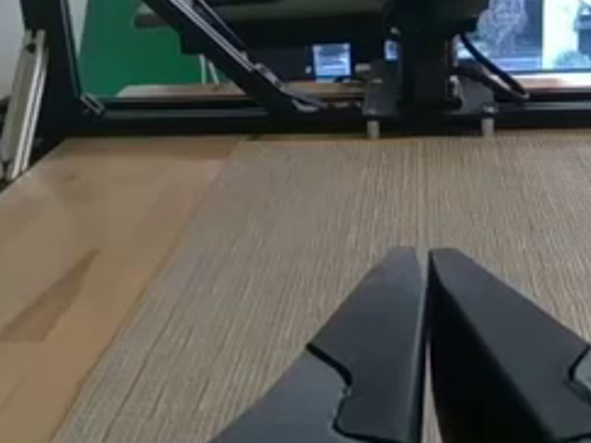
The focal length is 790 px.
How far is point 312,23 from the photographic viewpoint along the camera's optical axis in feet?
3.410

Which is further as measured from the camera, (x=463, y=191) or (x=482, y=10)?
(x=482, y=10)

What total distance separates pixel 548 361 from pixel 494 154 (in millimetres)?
628

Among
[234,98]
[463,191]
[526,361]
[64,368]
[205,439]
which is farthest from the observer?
[234,98]

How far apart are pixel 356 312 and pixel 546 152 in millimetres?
632

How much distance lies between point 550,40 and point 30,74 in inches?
105.05

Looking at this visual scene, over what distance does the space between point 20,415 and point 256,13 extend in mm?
756

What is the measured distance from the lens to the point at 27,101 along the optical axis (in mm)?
718

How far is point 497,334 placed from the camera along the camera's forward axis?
78 millimetres

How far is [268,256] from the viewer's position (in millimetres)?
531

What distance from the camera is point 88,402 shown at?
40.3 cm

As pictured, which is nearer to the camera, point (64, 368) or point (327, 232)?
point (64, 368)

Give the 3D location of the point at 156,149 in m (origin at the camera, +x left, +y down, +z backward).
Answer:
(0.129, -0.069, -0.748)

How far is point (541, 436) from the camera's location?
0.203 ft

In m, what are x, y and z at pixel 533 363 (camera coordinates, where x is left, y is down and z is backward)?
(-0.022, 0.013, -0.071)

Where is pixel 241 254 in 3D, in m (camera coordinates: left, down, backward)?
(0.035, 0.021, -0.537)

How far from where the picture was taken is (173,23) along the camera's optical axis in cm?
67.6

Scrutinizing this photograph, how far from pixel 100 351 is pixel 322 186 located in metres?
0.250

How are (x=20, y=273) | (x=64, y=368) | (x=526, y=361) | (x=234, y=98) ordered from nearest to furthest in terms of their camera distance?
(x=526, y=361) < (x=64, y=368) < (x=20, y=273) < (x=234, y=98)

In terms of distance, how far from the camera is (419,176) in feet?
2.107

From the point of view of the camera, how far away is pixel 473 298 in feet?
0.287

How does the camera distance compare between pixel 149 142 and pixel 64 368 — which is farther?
pixel 149 142

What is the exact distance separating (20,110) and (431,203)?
37.9cm
